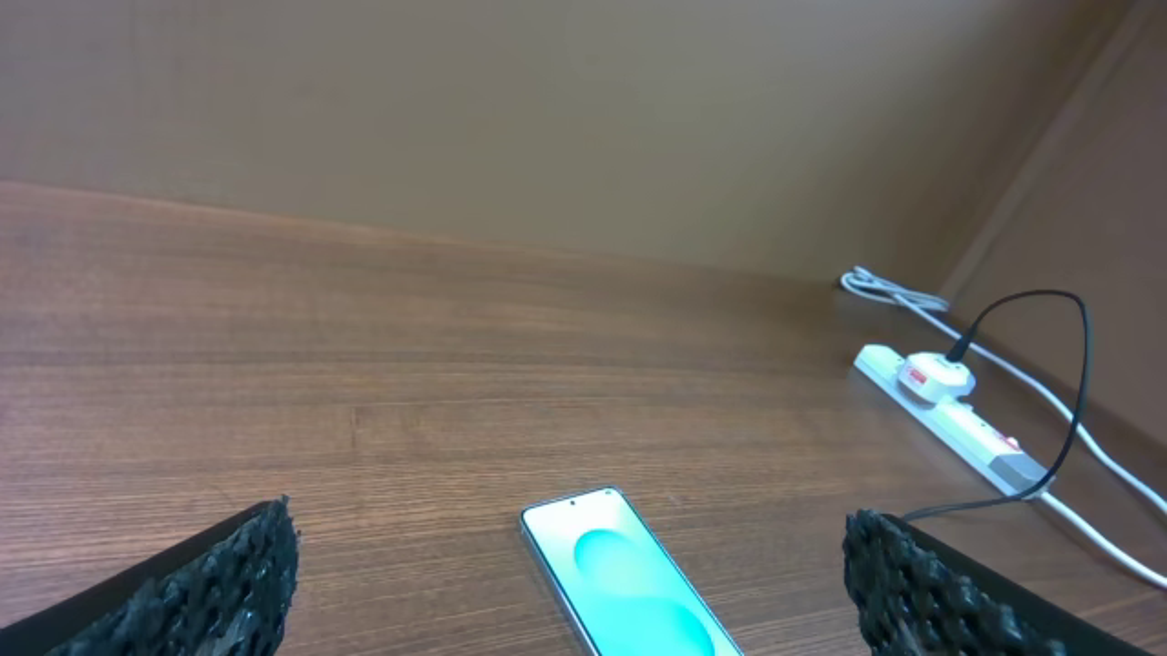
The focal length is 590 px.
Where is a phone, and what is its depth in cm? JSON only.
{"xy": [639, 611], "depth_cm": 29.1}
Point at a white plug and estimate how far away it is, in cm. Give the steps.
Pixel: (938, 379)
Endpoints: (925, 402), (946, 357)
Span in pixels = √((946 - 925)² + (402 - 357)²) = 50 px
Physical span ≈ 5.0 cm
Distance from the camera = focal length · physical span / span in pixels = 590 · 5.0 / 50 = 59.0 cm
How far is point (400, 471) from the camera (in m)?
0.330
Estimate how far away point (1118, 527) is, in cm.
52.5
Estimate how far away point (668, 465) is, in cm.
40.7
